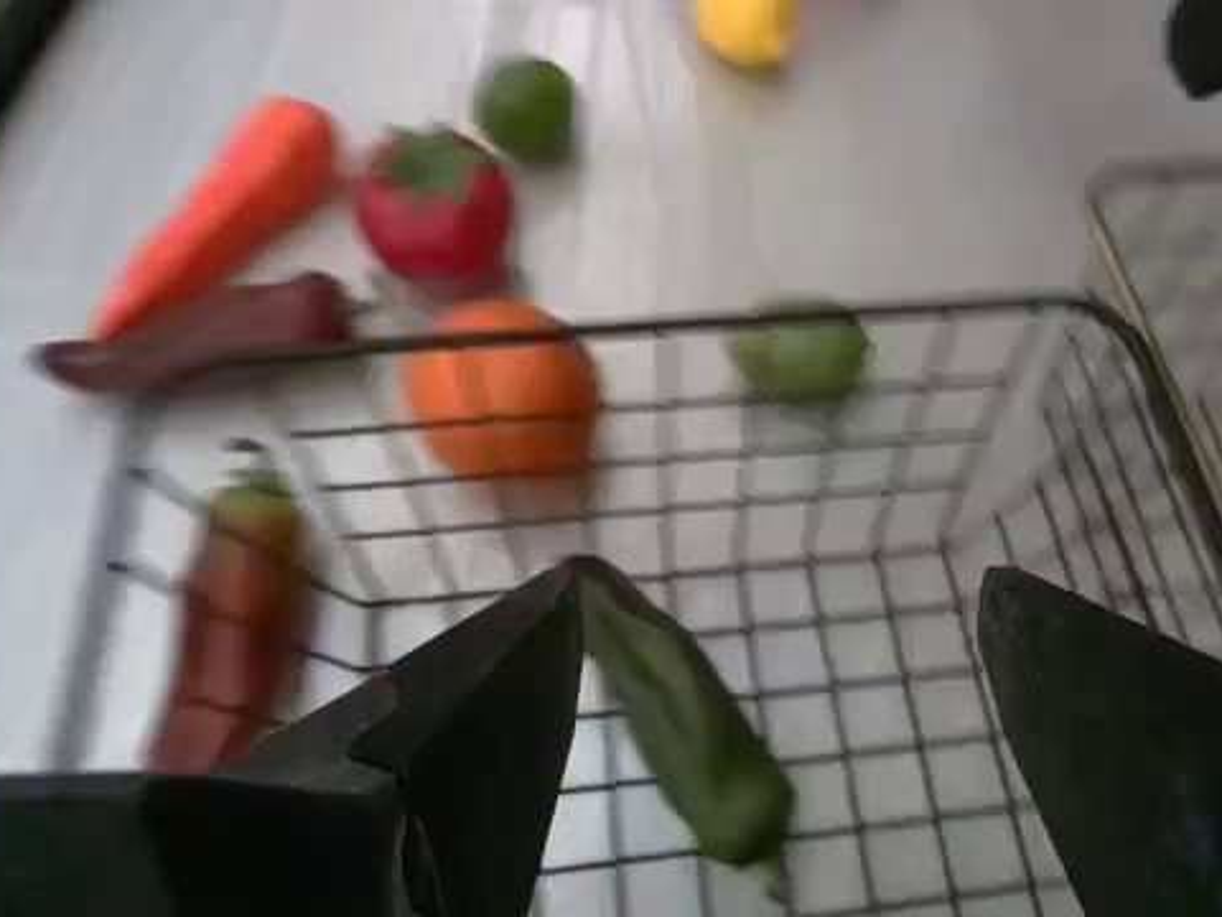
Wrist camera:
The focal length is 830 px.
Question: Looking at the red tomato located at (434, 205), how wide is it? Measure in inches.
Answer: Best guess: 2.5 inches.

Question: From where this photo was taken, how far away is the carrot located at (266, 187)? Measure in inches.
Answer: The carrot located at (266, 187) sits about 14.7 inches away.

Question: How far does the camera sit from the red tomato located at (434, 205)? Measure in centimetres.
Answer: Somewhere near 33.3 centimetres.

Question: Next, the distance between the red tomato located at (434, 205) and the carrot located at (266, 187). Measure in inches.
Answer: My estimate is 4.0 inches.

